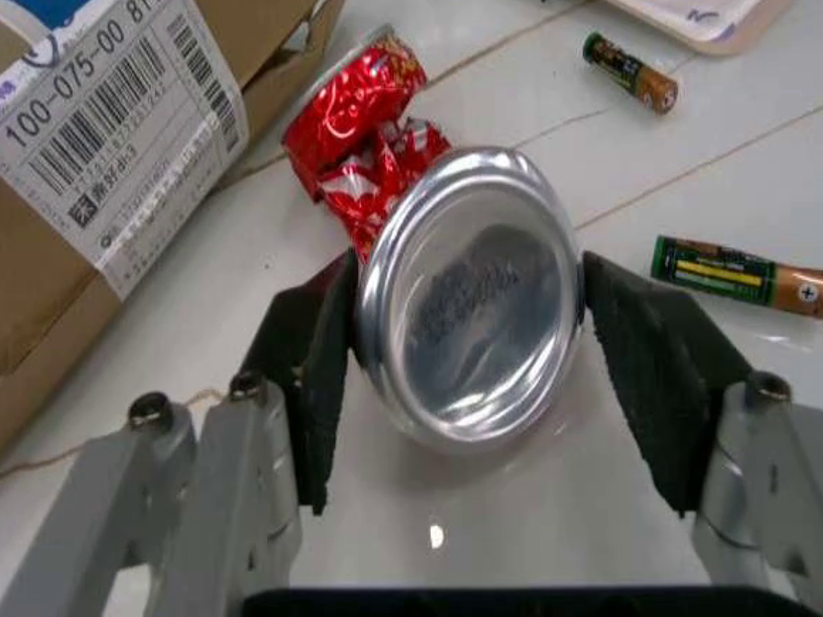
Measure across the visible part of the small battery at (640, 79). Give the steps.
True size ≈ 4.2 cm
Opposite edges: (584, 42), (674, 102)
Size in pixels = √((674 - 584)² + (102 - 42)²) = 108 px
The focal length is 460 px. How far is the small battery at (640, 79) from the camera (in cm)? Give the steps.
Depth = focal length × true size / size in pixels = 460 × 4.2 / 108 = 17.9 cm
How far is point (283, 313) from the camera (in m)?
0.095
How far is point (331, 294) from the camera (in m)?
0.099
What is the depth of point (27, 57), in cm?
13.5
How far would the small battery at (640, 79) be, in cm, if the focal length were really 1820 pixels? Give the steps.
Depth = focal length × true size / size in pixels = 1820 × 4.2 / 108 = 70.8 cm
